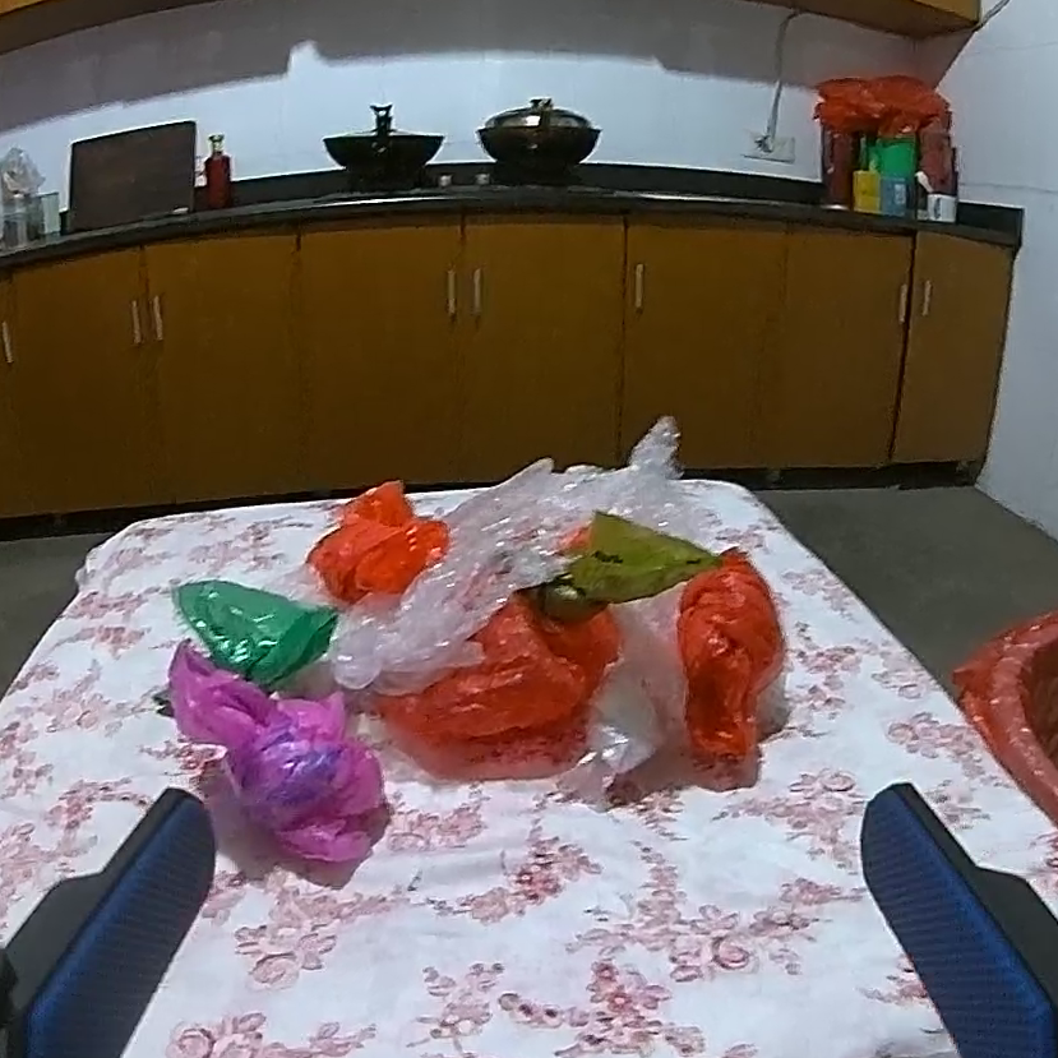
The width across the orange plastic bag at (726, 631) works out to 0.05 m.
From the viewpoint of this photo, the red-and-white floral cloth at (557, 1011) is 0.24 m away.
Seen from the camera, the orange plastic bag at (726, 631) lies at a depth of 0.37 m.
